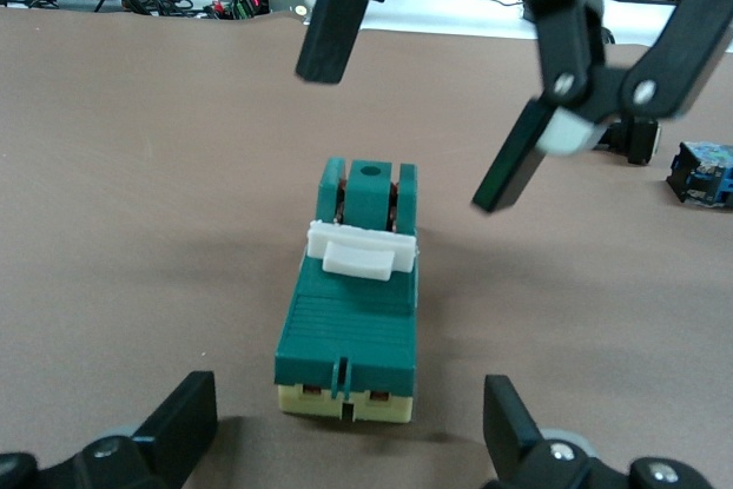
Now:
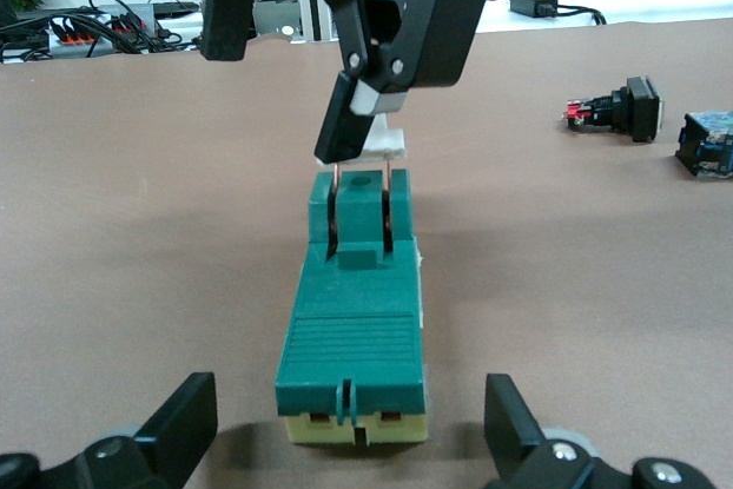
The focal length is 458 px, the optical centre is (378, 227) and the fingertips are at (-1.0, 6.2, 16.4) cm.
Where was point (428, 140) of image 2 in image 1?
[433, 138]
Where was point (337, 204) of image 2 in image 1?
[347, 191]
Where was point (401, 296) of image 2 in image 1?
[399, 285]
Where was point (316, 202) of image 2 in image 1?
[326, 186]
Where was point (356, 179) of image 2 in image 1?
[366, 169]
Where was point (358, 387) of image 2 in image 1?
[354, 366]
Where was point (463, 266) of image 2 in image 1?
[456, 264]
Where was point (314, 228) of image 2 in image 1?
[321, 211]
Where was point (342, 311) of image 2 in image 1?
[342, 293]
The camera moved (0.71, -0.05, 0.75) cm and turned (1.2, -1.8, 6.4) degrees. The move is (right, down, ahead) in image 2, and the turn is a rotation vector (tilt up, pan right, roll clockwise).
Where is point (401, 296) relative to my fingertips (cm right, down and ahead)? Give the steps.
Match in image 1: (399, 285)
Lens distortion: small
With the camera's turn undone = (399, 285) rotated by (-1.2, 1.8, -6.4) degrees = (420, 291)
Parallax in x = 420 - 401 = 19 px
Pixels from centre = 420 - 378 = 42 px
Depth = (focal length * move right - pixels from centre * move ahead) / parallax = (458 * 0.71 - 42 * 0.75) / 19 = (325.18 - 31.5) / 19 = 293.68 / 19 = 15.5 cm
Right of the camera = (x - centre x) * depth / focal length = (401 - 378) * 15.5 / 458 = 0.8 cm
Down from the camera = (y - centre y) * depth / focal length = (296 - 227) * 15.5 / 458 = 2.3 cm
From the fingertips = (right, down, depth) - fingertips = (0.8, 2.3, 15.5) - (-1.0, 6.2, 16.4) = (1.8, -3.9, -0.9) cm
Between the fingers? no
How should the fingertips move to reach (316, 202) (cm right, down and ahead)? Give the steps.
Match in image 1: (326, 186)
Lens distortion: small
With the camera's turn undone = (326, 186) rotated by (-1.2, 1.8, -6.4) degrees = (337, 201)
Parallax in x = 337 - 316 = 21 px
Pixels from centre = 337 - 378 = -41 px
Depth = (focal length * move right - pixels from centre * move ahead) / parallax = (458 * 0.71 - (-41) * 0.75) / 21 = (325.18 - (-30.75)) / 21 = 355.93 / 21 = 16.9 cm
Right of the camera = (x - centre x) * depth / focal length = (316 - 378) * 16.9 / 458 = -2.3 cm
Down from the camera = (y - centre y) * depth / focal length = (202 - 227) * 16.9 / 458 = -0.9 cm
From the fingertips = (right, down, depth) - fingertips = (-2.3, -0.9, 16.9) - (-1.0, 6.2, 16.4) = (-1.3, -7.1, 0.5) cm
Between the fingers? no
